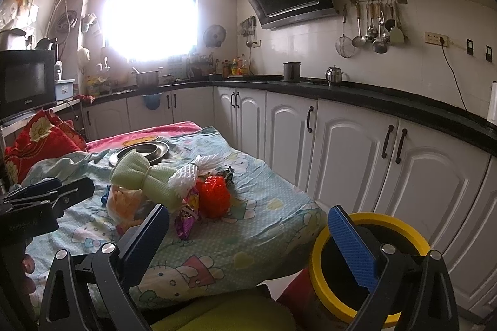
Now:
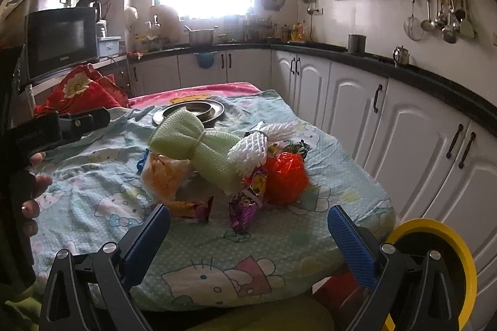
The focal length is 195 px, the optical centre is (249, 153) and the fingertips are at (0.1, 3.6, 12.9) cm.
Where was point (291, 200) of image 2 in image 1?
[220, 212]
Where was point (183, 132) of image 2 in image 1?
[135, 168]
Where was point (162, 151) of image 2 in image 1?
[121, 184]
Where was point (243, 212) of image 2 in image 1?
[184, 224]
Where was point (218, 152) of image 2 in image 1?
[161, 181]
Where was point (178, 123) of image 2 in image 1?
[130, 162]
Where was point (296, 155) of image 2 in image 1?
[218, 177]
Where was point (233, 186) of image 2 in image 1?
[175, 206]
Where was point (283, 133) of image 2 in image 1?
[211, 162]
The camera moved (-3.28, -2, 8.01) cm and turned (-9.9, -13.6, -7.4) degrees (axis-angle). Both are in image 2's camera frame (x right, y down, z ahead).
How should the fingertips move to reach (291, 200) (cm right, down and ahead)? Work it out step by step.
Match in image 1: (220, 212)
Lens distortion: too large to triangulate
Depth by eye ≈ 23.6 cm
Right of the camera ≈ 5.3 cm
Down from the camera ≈ 5.9 cm
From the fingertips = (right, down, depth) - fingertips = (5.3, 5.9, 23.6) - (0.1, 3.6, 12.9) = (5.2, 2.3, 10.7) cm
Between the fingers? no
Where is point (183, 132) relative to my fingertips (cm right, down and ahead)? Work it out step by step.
Match in image 1: (135, 168)
Lens distortion: too large to triangulate
Depth by eye ≈ 23.8 cm
Right of the camera ≈ -8.3 cm
Down from the camera ≈ -2.7 cm
From the fingertips = (right, down, depth) - fingertips = (-8.3, -2.7, 23.8) - (0.1, 3.6, 12.9) = (-8.4, -6.3, 10.9) cm
Between the fingers? no
